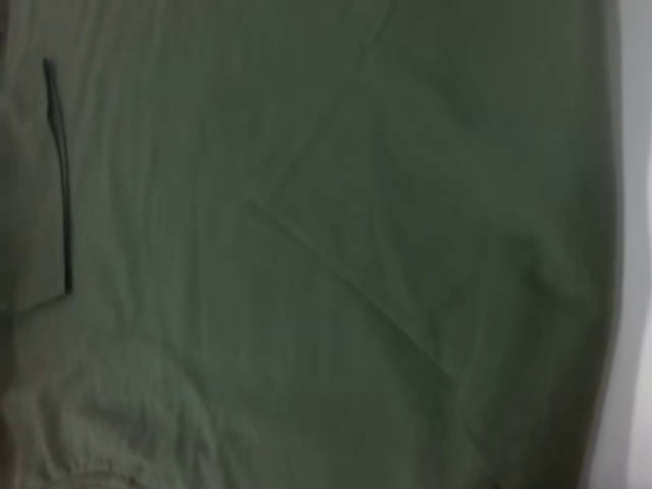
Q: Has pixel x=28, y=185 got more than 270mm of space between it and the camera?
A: Yep.
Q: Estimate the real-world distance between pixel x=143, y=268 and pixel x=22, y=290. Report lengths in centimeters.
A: I'd say 13.6cm.
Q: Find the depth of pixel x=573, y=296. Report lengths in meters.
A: Its depth is about 0.197m.
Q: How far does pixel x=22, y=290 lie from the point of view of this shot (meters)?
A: Looks like 0.429m.
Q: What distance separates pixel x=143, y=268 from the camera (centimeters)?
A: Roughly 34.7cm.
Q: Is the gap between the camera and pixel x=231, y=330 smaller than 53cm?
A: Yep.
